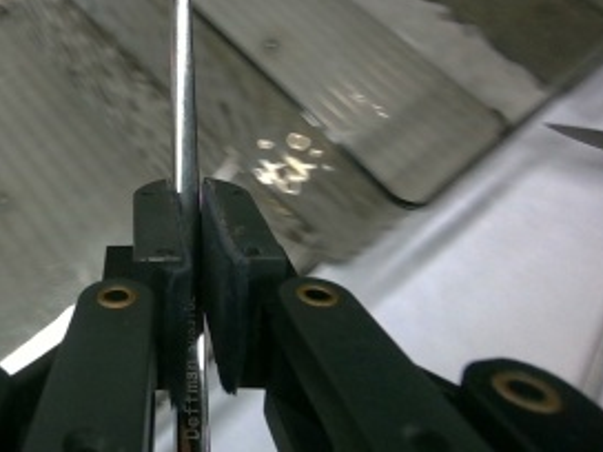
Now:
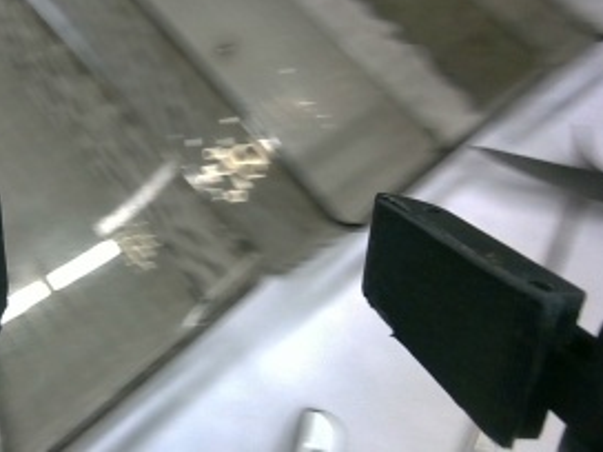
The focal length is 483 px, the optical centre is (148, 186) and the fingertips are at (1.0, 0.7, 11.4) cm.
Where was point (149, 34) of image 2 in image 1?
[199, 31]
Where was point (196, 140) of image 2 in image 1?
[250, 133]
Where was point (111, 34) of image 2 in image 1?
[161, 34]
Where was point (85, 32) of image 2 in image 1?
[135, 34]
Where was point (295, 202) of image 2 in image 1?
[359, 187]
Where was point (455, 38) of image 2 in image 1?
[516, 12]
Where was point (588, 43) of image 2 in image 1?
out of view
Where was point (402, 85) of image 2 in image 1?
[460, 66]
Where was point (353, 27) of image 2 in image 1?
[403, 12]
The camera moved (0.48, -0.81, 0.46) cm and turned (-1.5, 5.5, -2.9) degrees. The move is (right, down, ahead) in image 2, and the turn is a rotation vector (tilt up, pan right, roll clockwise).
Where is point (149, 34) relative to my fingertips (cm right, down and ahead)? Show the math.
In image 1: (199, 31)
Lens distortion: small
Corrected for the turn = (199, 31) rotated by (1.5, -5.5, 2.9) degrees = (161, 20)
Disparity in y = 20 - 34 = -14 px
Pixels from centre = 20 - 186 = -166 px
Depth = (focal length * move down - pixels from centre * move ahead) / disparity = (483 * (-0.81) - (-166) * 0.46) / (-14) = (-391.23 - (-76.36)) / (-14) = -314.87 / (-14) = 22.5 cm
Right of the camera = (x - centre x) * depth / focal length = (149 - 148) * 22.5 / 483 = 0.0 cm
Down from the camera = (y - centre y) * depth / focal length = (34 - 186) * 22.5 / 483 = -7.1 cm
From the fingertips = (right, down, depth) - fingertips = (0.0, -7.1, 22.5) - (1.0, 0.7, 11.4) = (-1.0, -7.8, 11.1) cm
Would closing now pinch that exact spot? no
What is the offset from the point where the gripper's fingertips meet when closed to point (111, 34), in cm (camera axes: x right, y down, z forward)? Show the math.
In image 1: (161, 34)
Lens distortion: small, but there's too little parallax to triangulate reliably
Depth by eye: about 24.9 cm
Right of the camera = (x - centre x) * depth / focal length = (111 - 148) * 24.9 / 483 = -1.9 cm
Down from the camera = (y - centre y) * depth / focal length = (34 - 186) * 24.9 / 483 = -7.8 cm
From the fingertips = (right, down, depth) - fingertips = (-1.9, -7.8, 24.9) - (1.0, 0.7, 11.4) = (-2.9, -8.5, 13.5) cm
Would closing now pinch that exact spot? no
